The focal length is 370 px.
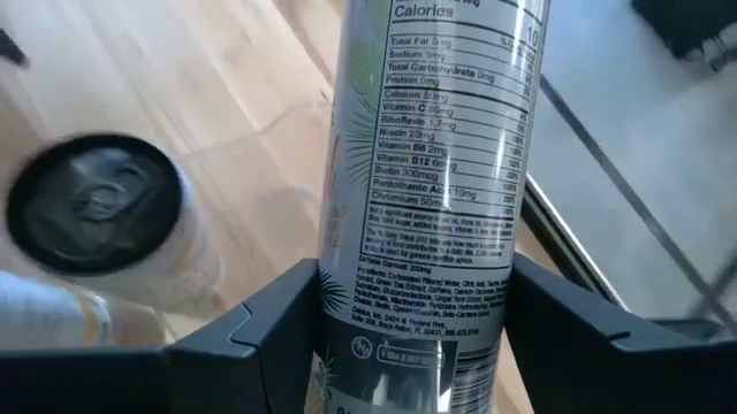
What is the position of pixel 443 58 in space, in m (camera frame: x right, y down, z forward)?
(0.015, -0.033, 0.083)

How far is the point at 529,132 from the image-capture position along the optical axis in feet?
0.32

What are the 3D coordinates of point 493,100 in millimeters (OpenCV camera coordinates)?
(27, -25, 87)

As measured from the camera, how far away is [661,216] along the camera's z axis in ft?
5.56

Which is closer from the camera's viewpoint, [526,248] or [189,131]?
[189,131]

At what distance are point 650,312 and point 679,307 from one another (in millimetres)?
178

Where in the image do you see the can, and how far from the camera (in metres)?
(432, 173), 0.084 metres

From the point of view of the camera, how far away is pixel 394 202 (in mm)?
84

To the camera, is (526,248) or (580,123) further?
(580,123)

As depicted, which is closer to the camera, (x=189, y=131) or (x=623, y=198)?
(x=189, y=131)

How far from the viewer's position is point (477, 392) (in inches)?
3.47

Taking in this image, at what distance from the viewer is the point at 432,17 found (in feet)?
0.27

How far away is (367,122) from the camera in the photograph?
8.7cm

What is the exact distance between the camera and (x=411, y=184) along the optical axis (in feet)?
0.28

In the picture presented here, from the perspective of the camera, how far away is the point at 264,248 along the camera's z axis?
29.7 cm

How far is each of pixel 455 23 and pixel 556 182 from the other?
1660 mm

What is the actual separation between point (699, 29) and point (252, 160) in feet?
9.01

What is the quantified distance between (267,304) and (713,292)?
7.198 feet
